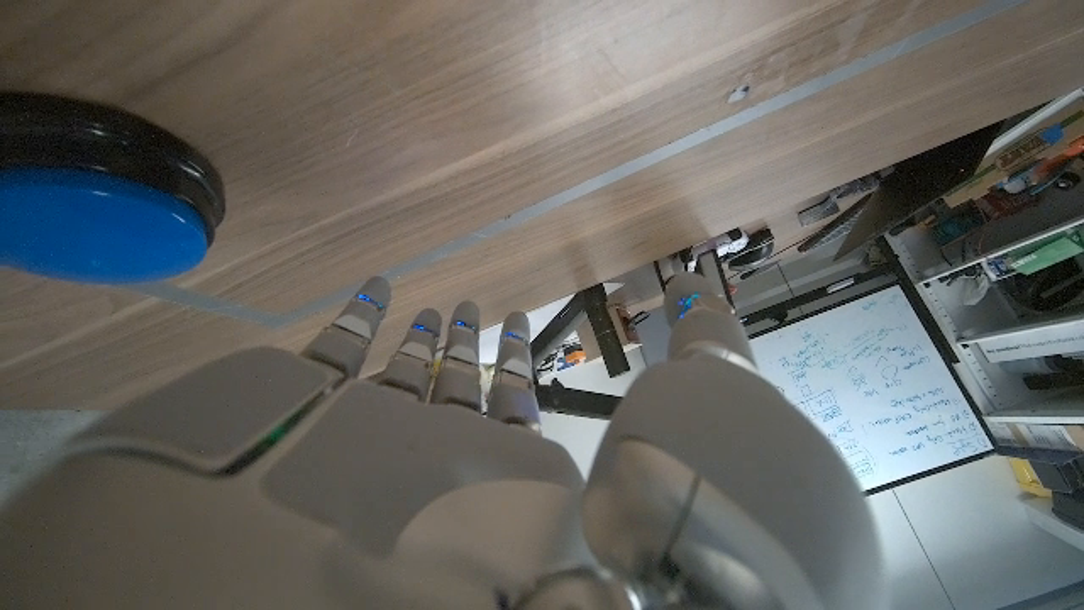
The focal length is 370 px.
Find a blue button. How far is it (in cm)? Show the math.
Location: (94, 214)
Edges: (113, 107), (113, 283)
Size in pixels = 283 - 107 = 176 px
Actual size ≈ 7.4 cm
Depth = focal length × actual size / size in pixels = 370 × 7.4 / 176 = 15.6 cm
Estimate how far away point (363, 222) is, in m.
0.26
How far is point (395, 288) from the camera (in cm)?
35.9
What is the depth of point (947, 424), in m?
1.56
